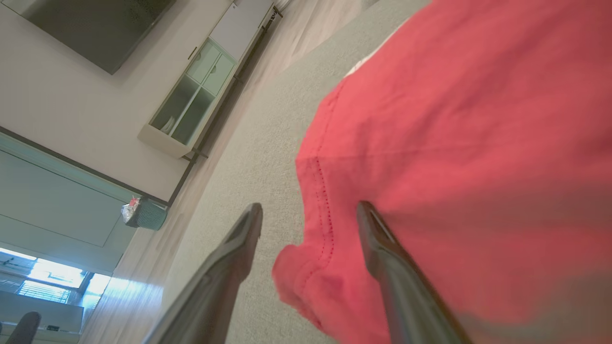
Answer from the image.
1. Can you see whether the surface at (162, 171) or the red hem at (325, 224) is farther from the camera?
the surface at (162, 171)
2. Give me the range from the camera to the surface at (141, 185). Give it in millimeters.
about 1948 mm
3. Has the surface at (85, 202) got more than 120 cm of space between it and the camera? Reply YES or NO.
YES
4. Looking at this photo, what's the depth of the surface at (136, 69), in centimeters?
about 192.8 cm
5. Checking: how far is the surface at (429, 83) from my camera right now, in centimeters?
about 7.8 cm
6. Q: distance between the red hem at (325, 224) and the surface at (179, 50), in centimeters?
about 272.2 cm
